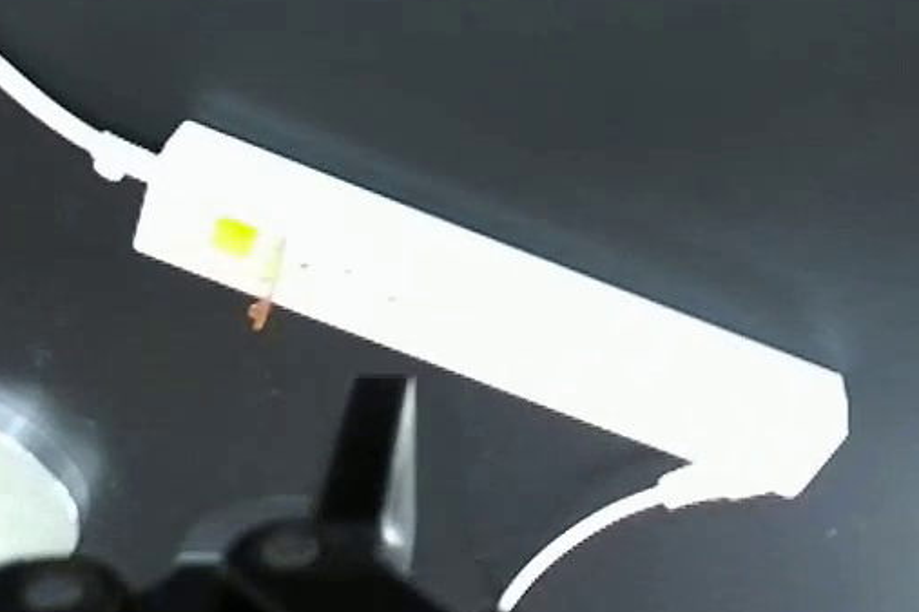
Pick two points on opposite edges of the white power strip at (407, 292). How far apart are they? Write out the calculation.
True span ≈ 32.6 cm
Endpoints: (148, 192), (829, 457)
Apparent span = √((829 − 148)² + (457 − 192)²) = 731 px
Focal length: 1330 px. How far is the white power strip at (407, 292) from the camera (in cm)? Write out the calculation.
Depth = focal length × true span ÷ apparent span = 1330 × 32.6 ÷ 731 = 59.3 cm
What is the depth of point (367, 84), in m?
0.558
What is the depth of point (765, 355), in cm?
61.5
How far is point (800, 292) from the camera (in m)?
0.597
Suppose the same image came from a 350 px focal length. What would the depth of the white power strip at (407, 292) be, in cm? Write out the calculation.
Depth = focal length × true span ÷ apparent span = 350 × 32.6 ÷ 731 = 15.6 cm
